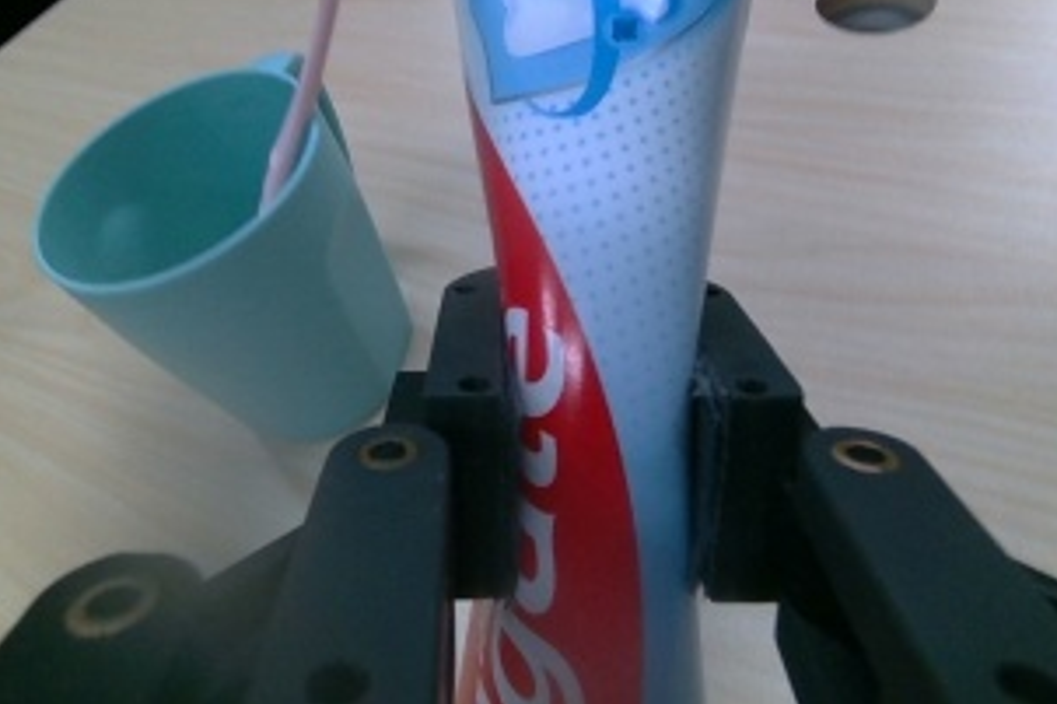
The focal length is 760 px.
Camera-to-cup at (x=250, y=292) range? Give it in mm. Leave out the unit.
196

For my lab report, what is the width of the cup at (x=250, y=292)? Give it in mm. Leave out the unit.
78

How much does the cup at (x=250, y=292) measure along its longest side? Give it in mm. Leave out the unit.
114

